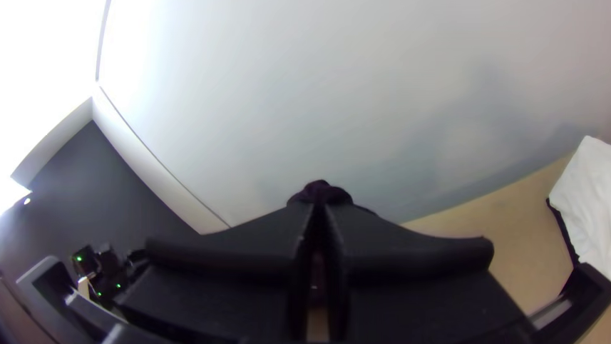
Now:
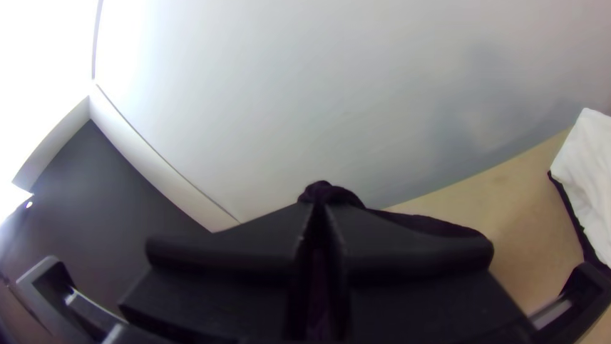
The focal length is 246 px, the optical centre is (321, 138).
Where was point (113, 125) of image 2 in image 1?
[112, 124]
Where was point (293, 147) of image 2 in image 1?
[291, 161]
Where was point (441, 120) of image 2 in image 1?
[442, 143]
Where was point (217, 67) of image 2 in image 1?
[219, 76]
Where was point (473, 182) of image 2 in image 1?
[470, 206]
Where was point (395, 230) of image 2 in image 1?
on the gripper
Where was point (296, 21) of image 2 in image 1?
[301, 35]
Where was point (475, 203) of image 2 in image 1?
[471, 227]
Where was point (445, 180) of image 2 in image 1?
[442, 201]
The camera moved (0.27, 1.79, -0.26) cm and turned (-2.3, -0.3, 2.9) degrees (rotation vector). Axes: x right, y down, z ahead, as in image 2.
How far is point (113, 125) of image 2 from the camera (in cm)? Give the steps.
Same point in image 1: (112, 124)
Lens distortion: too large to triangulate
Estimated depth ~ 112.2 cm
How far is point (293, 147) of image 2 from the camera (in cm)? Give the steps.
Same point in image 1: (291, 161)
Lens distortion: small
Without the rotation = (291, 161) rotated by (2.3, 0.3, -2.9) degrees = (293, 153)
Shift in y = 153 - 147 = 6 px, too small to triangulate
Estimated depth ~ 75.7 cm
